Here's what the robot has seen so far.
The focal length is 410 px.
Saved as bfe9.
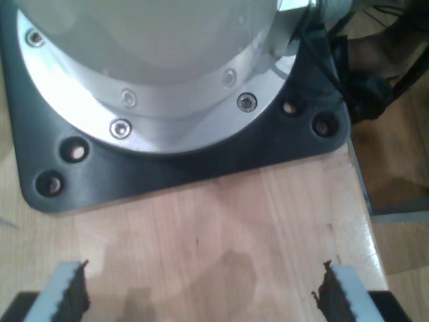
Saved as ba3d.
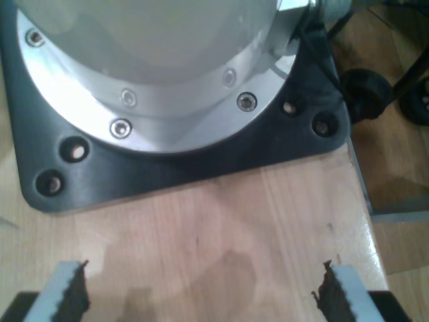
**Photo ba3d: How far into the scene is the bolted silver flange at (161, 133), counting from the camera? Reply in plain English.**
The bolted silver flange at (161, 133) lies at roughly 16.9 centimetres from the camera.

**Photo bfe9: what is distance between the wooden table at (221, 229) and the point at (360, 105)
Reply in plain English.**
The direct distance between the wooden table at (221, 229) and the point at (360, 105) works out to 8.4 centimetres.

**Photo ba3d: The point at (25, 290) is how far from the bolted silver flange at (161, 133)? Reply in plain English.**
A string stretched from the bolted silver flange at (161, 133) to the point at (25, 290) would measure 8.7 centimetres.

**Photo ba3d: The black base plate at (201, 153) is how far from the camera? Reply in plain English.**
Measured from the camera, the black base plate at (201, 153) is 18.0 centimetres away.

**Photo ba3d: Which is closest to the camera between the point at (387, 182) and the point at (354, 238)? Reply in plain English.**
Weighing the point at (387, 182) against the point at (354, 238) for camera distance, the nearer is the point at (354, 238).

